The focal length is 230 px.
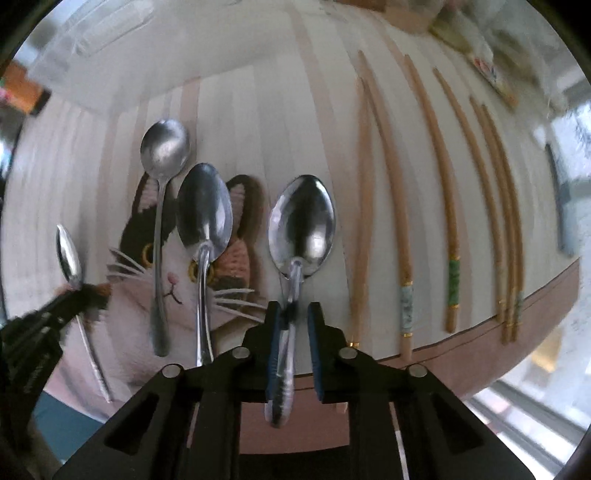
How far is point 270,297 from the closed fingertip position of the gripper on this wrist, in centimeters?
1.9

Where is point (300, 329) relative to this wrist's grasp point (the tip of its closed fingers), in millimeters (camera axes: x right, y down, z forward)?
(1, 9, 0)

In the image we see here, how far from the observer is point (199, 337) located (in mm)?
125

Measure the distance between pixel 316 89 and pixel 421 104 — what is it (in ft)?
0.278

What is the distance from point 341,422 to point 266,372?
11.1cm

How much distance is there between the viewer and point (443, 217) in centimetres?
13.2

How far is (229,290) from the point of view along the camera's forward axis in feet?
0.421

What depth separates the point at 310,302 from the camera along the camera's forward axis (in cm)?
11.9

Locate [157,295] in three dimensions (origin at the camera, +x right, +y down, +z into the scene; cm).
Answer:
(-9.3, 2.9, 12.9)

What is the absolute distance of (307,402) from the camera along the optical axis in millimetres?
131

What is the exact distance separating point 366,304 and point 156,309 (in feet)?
0.449

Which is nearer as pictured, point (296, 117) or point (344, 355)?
point (344, 355)

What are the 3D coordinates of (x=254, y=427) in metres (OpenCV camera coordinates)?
(-0.032, 0.132, 0.131)

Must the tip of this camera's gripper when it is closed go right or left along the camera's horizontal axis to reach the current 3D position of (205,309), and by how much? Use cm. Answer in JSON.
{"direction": "left", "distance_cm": 5.6}

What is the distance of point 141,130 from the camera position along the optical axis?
0.428 ft

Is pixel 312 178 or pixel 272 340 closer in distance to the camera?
pixel 272 340

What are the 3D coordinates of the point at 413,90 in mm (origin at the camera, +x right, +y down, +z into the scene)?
(95, -131, 133)

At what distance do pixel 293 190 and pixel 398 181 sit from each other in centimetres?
6.9

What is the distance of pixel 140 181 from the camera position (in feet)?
0.429

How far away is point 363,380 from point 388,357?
8.4 centimetres

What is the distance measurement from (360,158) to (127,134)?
0.184 meters

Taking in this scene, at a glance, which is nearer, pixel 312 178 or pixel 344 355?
pixel 344 355

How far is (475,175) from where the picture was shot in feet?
0.436

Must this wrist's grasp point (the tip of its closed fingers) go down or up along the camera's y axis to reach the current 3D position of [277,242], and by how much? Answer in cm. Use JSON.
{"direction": "up", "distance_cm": 4.2}

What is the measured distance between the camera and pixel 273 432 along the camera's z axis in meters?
0.131
